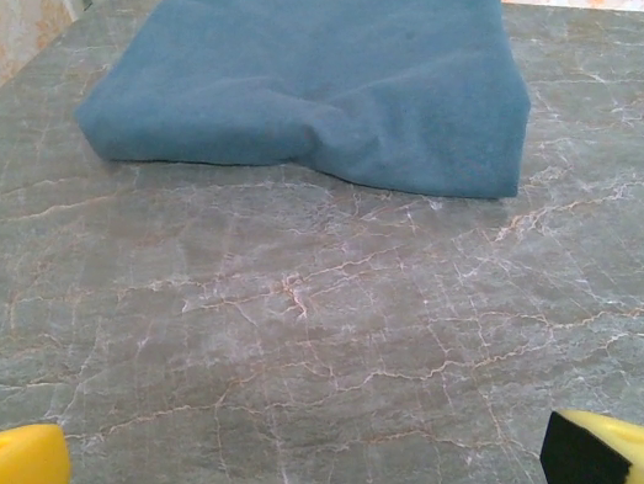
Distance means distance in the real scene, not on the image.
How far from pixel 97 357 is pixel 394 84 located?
0.178 meters

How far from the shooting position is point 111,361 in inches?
7.01

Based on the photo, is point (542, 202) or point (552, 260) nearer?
point (552, 260)

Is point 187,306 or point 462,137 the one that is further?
point 462,137

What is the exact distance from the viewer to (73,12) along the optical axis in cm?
43.0

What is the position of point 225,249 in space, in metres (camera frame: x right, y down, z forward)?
(-0.043, 0.003, 0.215)

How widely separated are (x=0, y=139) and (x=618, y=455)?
0.313 m

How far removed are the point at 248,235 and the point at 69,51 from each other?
0.225m

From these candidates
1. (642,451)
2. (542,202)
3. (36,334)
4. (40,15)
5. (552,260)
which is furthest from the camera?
(40,15)

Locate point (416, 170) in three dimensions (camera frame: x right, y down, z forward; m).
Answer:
(0.044, -0.033, 0.230)

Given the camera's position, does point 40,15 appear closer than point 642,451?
No

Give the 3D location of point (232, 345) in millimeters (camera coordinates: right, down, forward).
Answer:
(-35, 40, 183)

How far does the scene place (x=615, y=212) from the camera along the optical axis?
0.233 m

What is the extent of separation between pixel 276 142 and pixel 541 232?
0.420ft

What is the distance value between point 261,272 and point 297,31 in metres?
0.155

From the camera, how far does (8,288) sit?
20.0 centimetres

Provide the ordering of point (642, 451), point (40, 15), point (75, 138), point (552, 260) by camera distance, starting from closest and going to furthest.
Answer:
point (642, 451)
point (552, 260)
point (75, 138)
point (40, 15)

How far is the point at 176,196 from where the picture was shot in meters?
0.238

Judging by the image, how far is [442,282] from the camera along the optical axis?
20.5 cm

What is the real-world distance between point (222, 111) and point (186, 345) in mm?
112

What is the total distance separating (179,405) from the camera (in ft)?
0.548

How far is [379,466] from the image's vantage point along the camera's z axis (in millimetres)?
155

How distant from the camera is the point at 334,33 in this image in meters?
0.281
